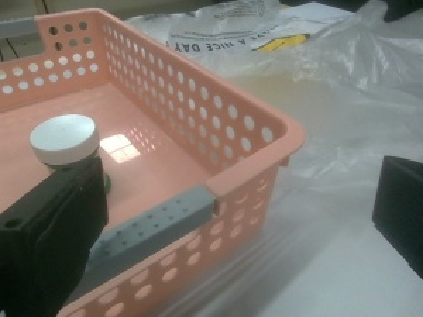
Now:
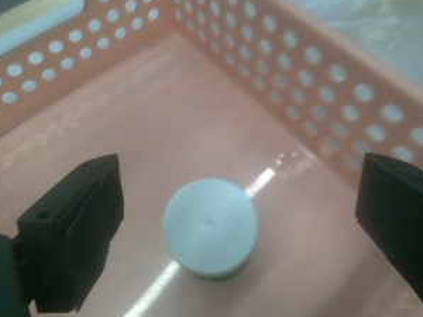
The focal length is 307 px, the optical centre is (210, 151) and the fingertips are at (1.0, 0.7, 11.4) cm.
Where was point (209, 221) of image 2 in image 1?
[63, 129]
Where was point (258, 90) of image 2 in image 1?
[155, 113]
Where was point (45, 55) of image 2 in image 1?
[8, 75]
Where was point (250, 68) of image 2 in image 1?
[150, 97]
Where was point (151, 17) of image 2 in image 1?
[92, 69]
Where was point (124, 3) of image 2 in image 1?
[73, 54]
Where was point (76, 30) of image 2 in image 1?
[34, 64]
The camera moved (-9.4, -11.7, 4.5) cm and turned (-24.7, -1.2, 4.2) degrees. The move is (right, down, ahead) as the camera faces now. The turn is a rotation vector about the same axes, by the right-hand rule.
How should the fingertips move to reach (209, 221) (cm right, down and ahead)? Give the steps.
In image 1: (63, 129)
Lens distortion: small
With the camera's turn undone = (63, 129) rotated by (24.7, 1.2, -4.2) degrees = (46, -4)
Disparity in y = -4 − 221 = -225 px
Pixels from centre = -4 − 151 = -155 px
Depth = (focal length × move down − pixels from centre × move ahead) ÷ disparity = (307 × (-11.7) − (-155) × 4.5) ÷ (-225) = (-3591.9 − (-697.5)) ÷ (-225) = -2894.4 ÷ (-225) = 12.9 cm
Right of the camera = (x − centre x) × depth ÷ focal length = (209 − 210) × 12.9 ÷ 307 = 0.0 cm
Down from the camera = (y − centre y) × depth ÷ focal length = (221 − 151) × 12.9 ÷ 307 = 2.9 cm
Offset = (right, down, depth) − fingertips = (0.0, 2.9, 12.9) − (1.0, 0.7, 11.4) = (-1.0, 2.2, 1.5) cm
Would closing now pinch that exact spot? no
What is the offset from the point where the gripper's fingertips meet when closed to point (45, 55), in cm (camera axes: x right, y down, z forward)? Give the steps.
In image 1: (8, 75)
Lens distortion: small
With the camera's turn undone = (8, 75) rotated by (24.7, 1.2, -4.2) degrees = (-38, -71)
Disparity in y = -71 − 55 = -126 px
Pixels from centre = -71 − 151 = -222 px
Depth = (focal length × move down − pixels from centre × move ahead) ÷ disparity = (307 × (-11.7) − (-222) × 4.5) ÷ (-126) = (-3591.9 − (-999)) ÷ (-126) = -2592.9 ÷ (-126) = 20.6 cm
Right of the camera = (x − centre x) × depth ÷ focal length = (45 − 210) × 20.6 ÷ 307 = -11.1 cm
Down from the camera = (y − centre y) × depth ÷ focal length = (55 − 151) × 20.6 ÷ 307 = -6.4 cm
Offset = (right, down, depth) − fingertips = (-11.1, -6.4, 20.6) − (1.0, 0.7, 11.4) = (-12.1, -7.1, 9.2) cm
Would closing now pinch that exact spot? no
